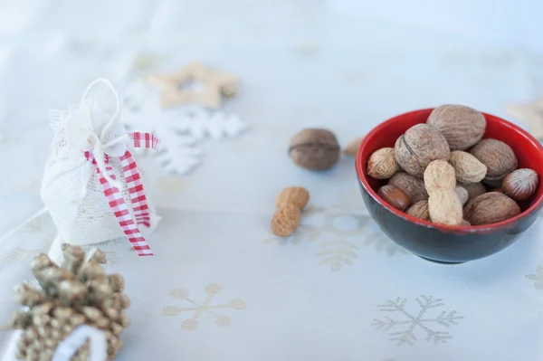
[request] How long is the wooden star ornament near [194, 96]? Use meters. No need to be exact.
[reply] 0.08
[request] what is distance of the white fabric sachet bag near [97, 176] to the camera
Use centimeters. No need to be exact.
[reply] 56
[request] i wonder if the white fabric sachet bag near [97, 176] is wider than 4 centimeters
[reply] yes
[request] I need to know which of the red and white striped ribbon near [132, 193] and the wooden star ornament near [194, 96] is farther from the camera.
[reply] wooden star ornament
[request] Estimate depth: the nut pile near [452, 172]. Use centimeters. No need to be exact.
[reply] 56
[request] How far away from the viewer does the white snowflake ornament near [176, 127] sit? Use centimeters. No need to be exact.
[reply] 71
